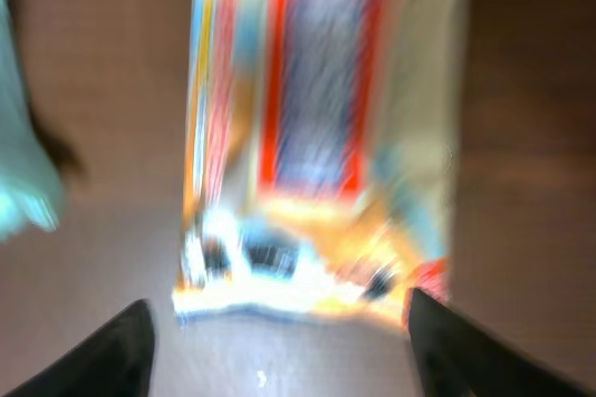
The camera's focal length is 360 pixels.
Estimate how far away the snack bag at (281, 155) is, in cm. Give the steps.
True size: about 13.1 cm
Edges: (188, 150), (452, 165)
Size in the image = sqrt((452 - 188)^2 + (165 - 150)^2) = 264 px
Distance from the camera = focal length * true size / size in the image = 360 * 13.1 / 264 = 17.9 cm
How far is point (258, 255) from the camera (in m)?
0.187
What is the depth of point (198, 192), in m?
0.183
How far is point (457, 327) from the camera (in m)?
0.072
